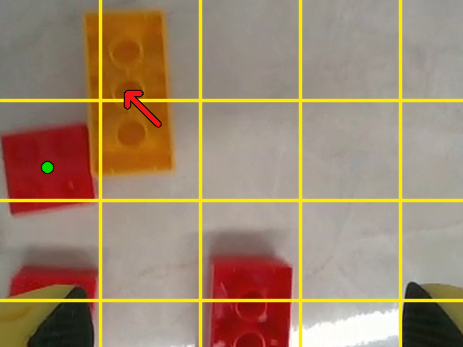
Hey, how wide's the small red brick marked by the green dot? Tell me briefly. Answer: Close to 3.0 cm.
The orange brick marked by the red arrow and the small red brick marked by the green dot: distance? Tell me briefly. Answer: Just about 4.1 cm.
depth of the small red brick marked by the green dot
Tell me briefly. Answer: About 20.5 cm.
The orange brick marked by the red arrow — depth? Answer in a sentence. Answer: The camera is 21.1 cm from the orange brick marked by the red arrow.
